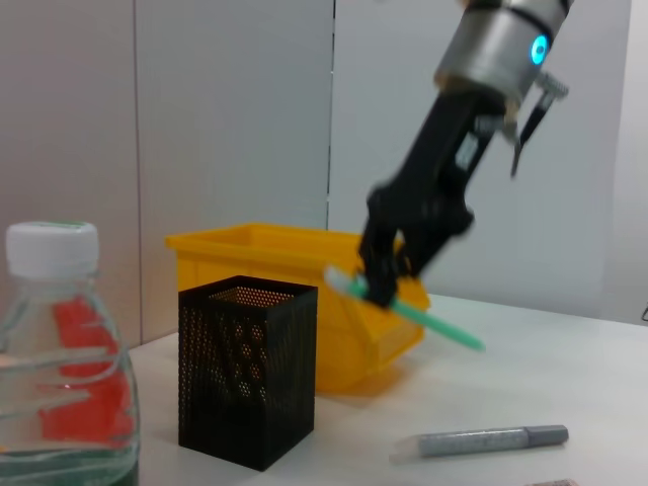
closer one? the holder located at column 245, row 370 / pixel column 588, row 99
The holder located at column 245, row 370.
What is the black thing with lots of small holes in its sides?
It is a mesh pen holder.
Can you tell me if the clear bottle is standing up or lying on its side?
The clear bottle is standing upright.
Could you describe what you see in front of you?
A robot arm is holding a green, stick-like object above a white table. On the table are a yellow plastic bin, a black mesh container, a clear bottle and a grey marker-like object. Pale panels stand behind them.
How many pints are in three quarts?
There are six pints in three quarts.
